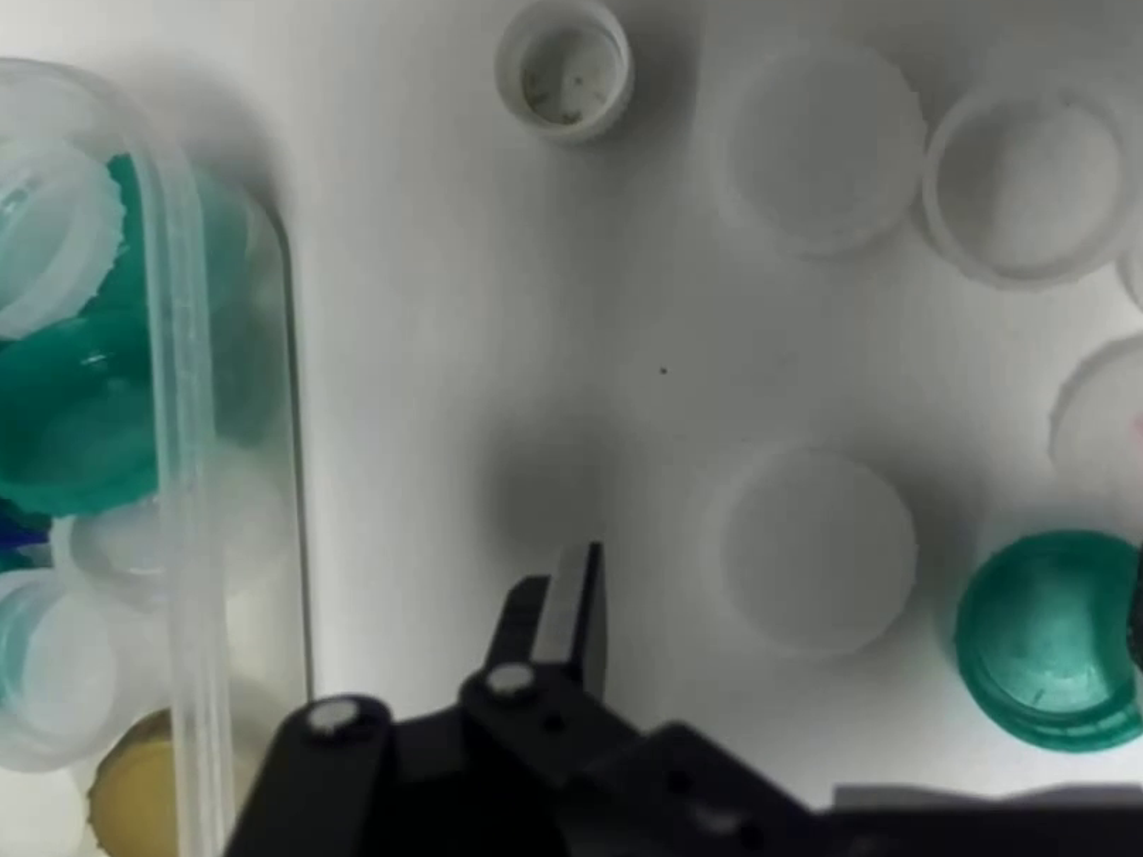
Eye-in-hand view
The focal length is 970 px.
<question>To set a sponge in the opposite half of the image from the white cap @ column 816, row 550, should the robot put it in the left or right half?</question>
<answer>left</answer>
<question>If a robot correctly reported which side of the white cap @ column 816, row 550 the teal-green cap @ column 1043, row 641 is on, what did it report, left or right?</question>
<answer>right</answer>
